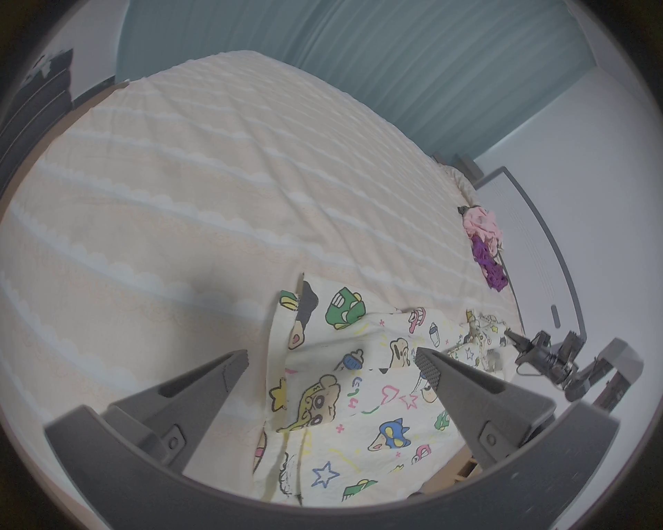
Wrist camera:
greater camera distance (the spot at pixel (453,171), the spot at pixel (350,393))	The spot at pixel (453,171)
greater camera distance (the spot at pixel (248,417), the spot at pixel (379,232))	The spot at pixel (379,232)
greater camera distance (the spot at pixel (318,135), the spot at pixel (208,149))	The spot at pixel (318,135)
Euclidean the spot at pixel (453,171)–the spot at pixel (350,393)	160.1 cm
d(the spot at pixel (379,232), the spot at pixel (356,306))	15.3 cm
